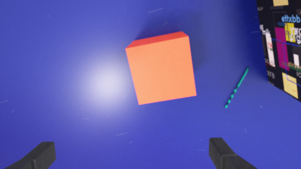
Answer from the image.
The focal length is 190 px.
[INFO] distance between the cube at pixel 161,68 and pixel 123,77: 8.0 centimeters
[INFO] nearer to lens (the cube at pixel 161,68 / pixel 123,77): the cube at pixel 161,68
[INFO] depth gap pixel 109,38 vs pixel 132,48: 5.5 centimeters
[INFO] pixel 248,139 observed depth: 26.7 centimeters
